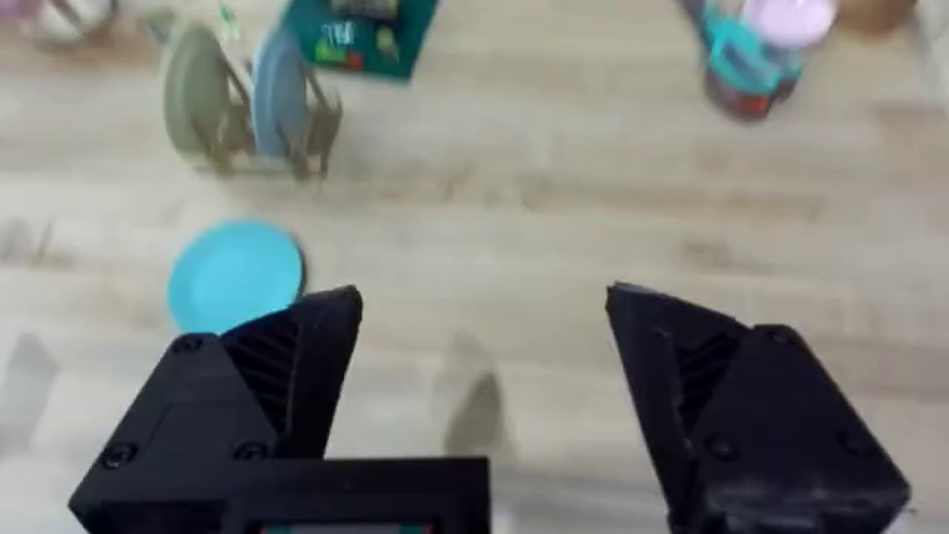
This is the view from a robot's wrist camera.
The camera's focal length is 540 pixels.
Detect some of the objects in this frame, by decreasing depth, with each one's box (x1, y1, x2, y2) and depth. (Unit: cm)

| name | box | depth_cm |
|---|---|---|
| green snack bag | [283, 0, 436, 80] | 54.1 |
| blue plate | [168, 221, 302, 334] | 46.1 |
| light green plate | [163, 24, 231, 163] | 44.2 |
| blue plate | [251, 27, 310, 157] | 42.9 |

